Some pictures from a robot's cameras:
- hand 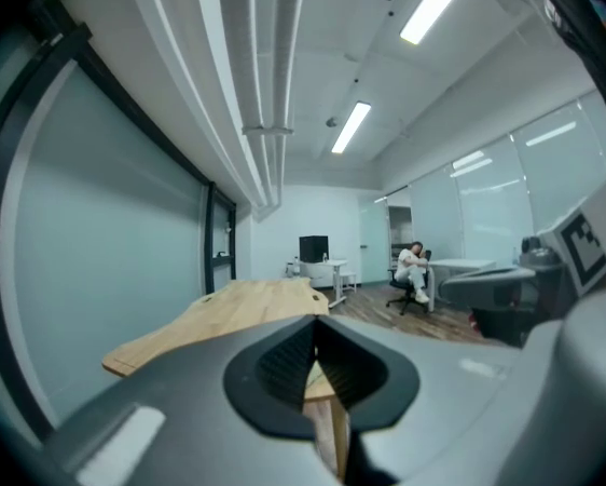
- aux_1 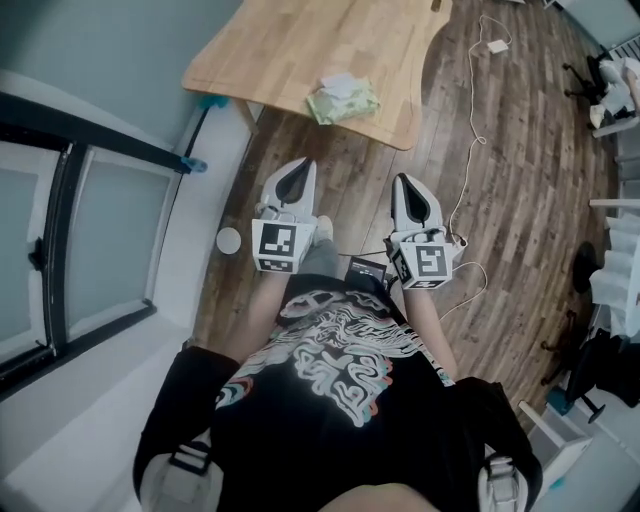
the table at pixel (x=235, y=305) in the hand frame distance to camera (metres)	0.87
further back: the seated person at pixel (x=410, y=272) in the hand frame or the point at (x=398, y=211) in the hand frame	point at (x=398, y=211) in the hand frame
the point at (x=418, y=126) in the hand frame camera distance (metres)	2.72
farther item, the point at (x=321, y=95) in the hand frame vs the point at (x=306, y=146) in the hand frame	point at (x=306, y=146) in the hand frame
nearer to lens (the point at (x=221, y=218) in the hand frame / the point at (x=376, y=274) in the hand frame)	point at (x=221, y=218) in the hand frame
